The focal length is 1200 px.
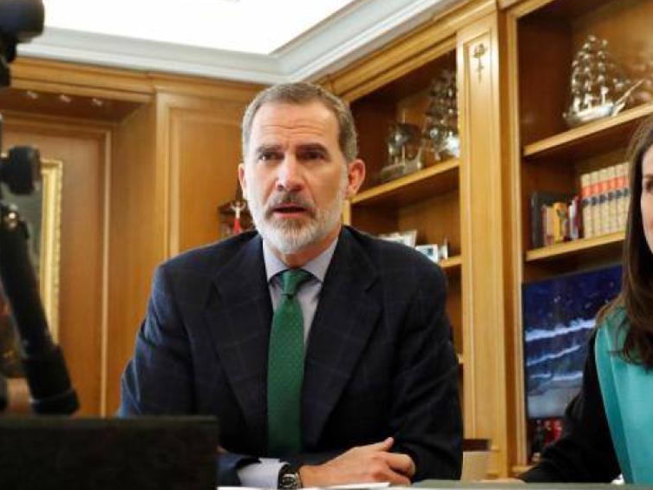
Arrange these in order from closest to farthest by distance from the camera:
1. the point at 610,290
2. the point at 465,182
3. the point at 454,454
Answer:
the point at 454,454 < the point at 610,290 < the point at 465,182

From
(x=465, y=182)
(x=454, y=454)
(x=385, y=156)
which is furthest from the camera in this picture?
(x=385, y=156)

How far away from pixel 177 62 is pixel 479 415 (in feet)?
8.31

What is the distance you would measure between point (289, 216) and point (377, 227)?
13.4 feet

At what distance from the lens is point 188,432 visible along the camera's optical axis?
66cm

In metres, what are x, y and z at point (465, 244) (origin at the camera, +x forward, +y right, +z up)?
(5.11, 0.60, 0.00)

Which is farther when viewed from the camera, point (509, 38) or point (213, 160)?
point (213, 160)

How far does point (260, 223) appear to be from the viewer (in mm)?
2132

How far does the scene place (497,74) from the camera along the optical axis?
4.94m

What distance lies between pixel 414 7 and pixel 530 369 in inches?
67.8

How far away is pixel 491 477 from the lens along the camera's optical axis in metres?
4.67

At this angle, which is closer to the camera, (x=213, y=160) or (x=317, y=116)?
(x=317, y=116)

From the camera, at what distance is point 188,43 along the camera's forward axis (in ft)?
20.3

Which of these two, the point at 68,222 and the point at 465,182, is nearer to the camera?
the point at 465,182

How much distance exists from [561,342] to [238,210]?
2207 mm

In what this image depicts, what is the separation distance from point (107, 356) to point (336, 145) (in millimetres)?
4597

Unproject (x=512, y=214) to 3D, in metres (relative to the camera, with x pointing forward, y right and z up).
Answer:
(4.89, 0.76, 0.12)

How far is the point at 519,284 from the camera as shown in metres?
4.82

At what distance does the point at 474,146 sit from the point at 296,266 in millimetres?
3066

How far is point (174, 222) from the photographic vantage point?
6.24 m

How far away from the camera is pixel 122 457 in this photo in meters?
0.64

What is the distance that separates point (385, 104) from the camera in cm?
629

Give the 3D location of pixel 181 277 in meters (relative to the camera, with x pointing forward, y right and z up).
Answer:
(2.11, -0.25, -0.06)
